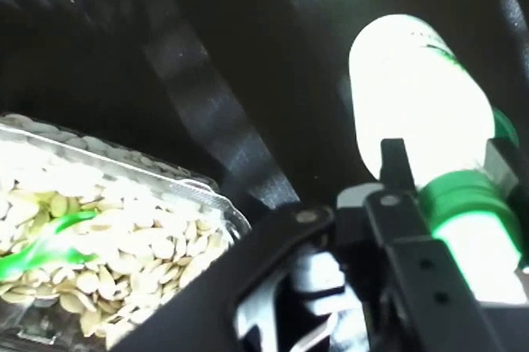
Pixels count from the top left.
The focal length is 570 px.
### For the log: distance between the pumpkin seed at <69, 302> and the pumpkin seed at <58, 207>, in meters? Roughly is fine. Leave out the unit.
0.06

